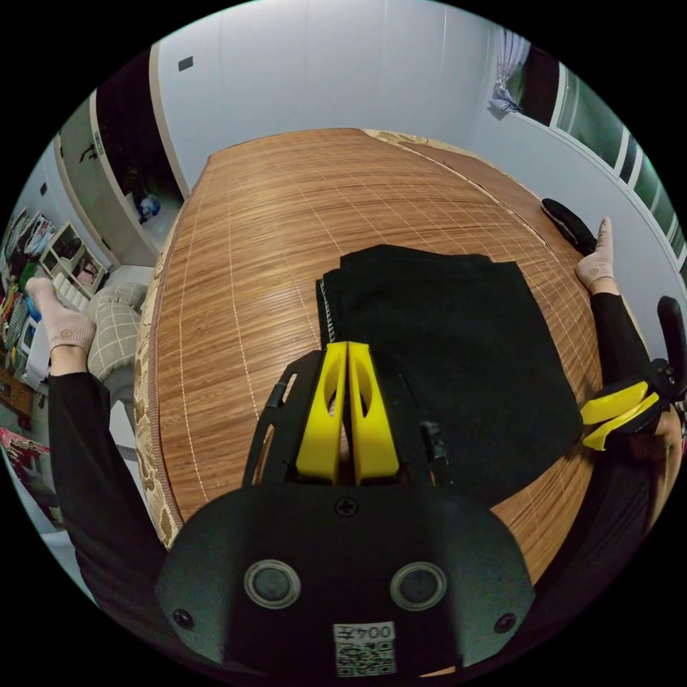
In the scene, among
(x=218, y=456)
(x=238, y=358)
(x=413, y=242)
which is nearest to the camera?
(x=218, y=456)

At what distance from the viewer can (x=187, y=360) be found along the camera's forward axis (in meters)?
0.22

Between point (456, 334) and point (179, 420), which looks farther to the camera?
point (456, 334)

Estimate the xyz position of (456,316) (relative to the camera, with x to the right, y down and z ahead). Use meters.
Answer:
(0.161, -0.049, 0.271)

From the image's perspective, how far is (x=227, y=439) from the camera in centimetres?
18.4

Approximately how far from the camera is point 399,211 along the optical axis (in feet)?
1.27

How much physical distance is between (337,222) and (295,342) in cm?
26.7

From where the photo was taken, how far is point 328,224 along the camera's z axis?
1.135 feet

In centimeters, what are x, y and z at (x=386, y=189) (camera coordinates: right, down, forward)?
(10.5, -43.2, 43.8)

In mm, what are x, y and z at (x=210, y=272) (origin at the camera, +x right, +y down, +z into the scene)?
(-231, -131, 282)

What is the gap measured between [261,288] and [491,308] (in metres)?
0.37

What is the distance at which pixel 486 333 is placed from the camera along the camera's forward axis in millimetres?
264

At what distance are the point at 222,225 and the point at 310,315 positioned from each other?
1.084 feet

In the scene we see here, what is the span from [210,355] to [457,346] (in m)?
0.33

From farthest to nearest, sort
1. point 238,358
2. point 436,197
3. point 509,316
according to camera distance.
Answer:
point 436,197 > point 509,316 > point 238,358

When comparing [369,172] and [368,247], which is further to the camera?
[369,172]

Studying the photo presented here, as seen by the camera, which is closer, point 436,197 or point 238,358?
point 238,358

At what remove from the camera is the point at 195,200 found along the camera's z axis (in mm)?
417

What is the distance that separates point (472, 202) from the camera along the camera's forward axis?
0.46 metres

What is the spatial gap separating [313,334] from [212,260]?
250 mm

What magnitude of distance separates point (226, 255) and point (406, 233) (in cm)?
34.0

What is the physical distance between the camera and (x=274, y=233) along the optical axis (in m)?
0.33

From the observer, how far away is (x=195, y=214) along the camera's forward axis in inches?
14.77
